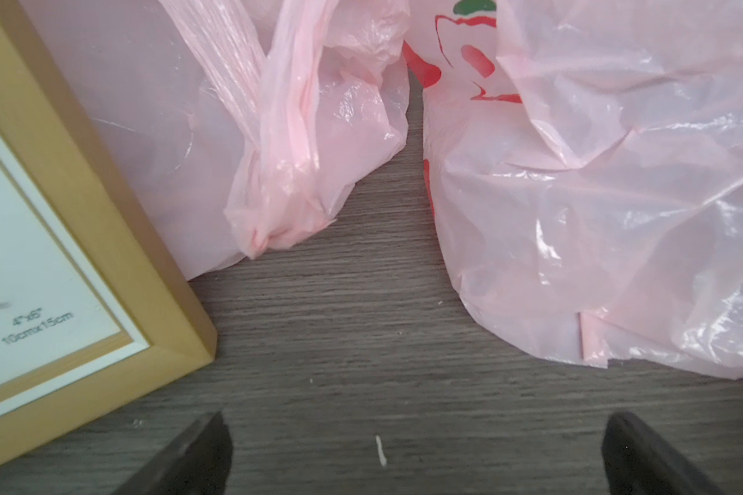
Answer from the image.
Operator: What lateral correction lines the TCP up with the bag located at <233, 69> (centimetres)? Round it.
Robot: 6 left
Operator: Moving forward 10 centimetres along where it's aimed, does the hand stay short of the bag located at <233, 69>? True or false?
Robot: False
